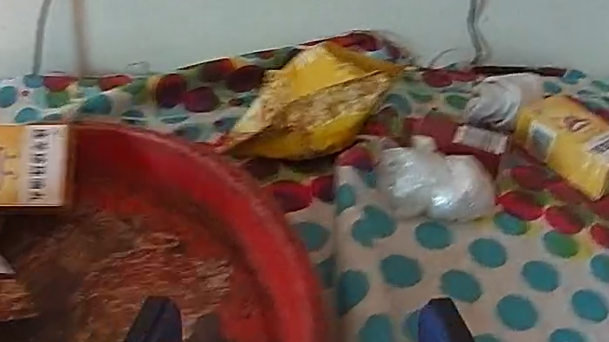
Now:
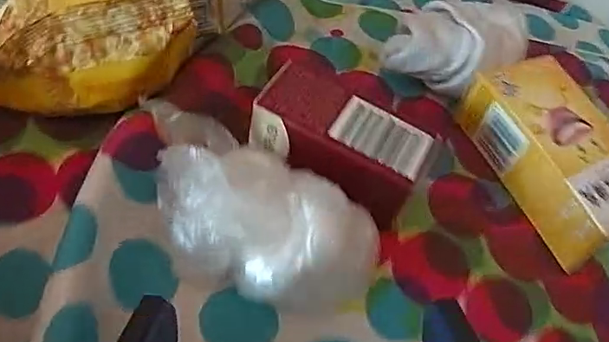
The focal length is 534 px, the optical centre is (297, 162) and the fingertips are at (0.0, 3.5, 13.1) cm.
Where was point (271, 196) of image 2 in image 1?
[442, 165]
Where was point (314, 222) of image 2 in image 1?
[466, 172]
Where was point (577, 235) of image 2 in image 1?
[595, 173]
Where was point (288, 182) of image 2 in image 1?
[446, 159]
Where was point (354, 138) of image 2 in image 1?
[469, 140]
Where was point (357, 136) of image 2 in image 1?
[470, 139]
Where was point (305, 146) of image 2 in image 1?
[447, 146]
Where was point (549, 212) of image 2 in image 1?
[577, 168]
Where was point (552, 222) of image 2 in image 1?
[579, 172]
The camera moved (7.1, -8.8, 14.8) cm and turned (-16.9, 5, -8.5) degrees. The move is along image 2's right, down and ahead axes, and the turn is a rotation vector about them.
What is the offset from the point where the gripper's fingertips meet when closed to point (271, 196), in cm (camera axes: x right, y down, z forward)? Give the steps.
Same point in image 1: (442, 165)
Lens distortion: small
Without the rotation = (442, 165) rotated by (16.9, -5, 8.5) degrees = (407, 24)
Shift in y = 24 - 196 = -172 px
Pixels from centre = 24 - 162 = -138 px
Depth = (focal length × move down - pixels from centre × move ahead) / shift = (534 × (-8.8) - (-138) × 14.8) / (-172) = (-4699.2 - (-2042.4)) / (-172) = -2656.8 / (-172) = 15.4 cm
Right of the camera = (x - centre x) × depth / focal length = (271 - 297) × 15.4 / 534 = -0.7 cm
Down from the camera = (y - centre y) × depth / focal length = (196 - 162) × 15.4 / 534 = 1.0 cm
Offset = (right, down, depth) - fingertips = (-0.7, 1.0, 15.4) - (0.0, 3.5, 13.1) = (-0.7, -2.5, 2.3) cm
Between the fingers? no
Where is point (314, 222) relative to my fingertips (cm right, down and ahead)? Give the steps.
Same point in image 1: (466, 172)
Lens distortion: small
Without the rotation = (466, 172) rotated by (16.9, -5, 8.5) degrees = (429, 35)
Shift in y = 35 - 222 = -187 px
Pixels from centre = 35 - 162 = -127 px
Depth = (focal length × move down - pixels from centre × move ahead) / shift = (534 × (-8.8) - (-127) × 14.8) / (-187) = (-4699.2 - (-1879.6)) / (-187) = -2819.6 / (-187) = 15.1 cm
Right of the camera = (x - centre x) × depth / focal length = (314 - 297) × 15.1 / 534 = 0.5 cm
Down from the camera = (y - centre y) × depth / focal length = (222 - 162) × 15.1 / 534 = 1.7 cm
Offset = (right, down, depth) - fingertips = (0.5, 1.7, 15.1) - (0.0, 3.5, 13.1) = (0.5, -1.8, 2.0) cm
Between the fingers? no
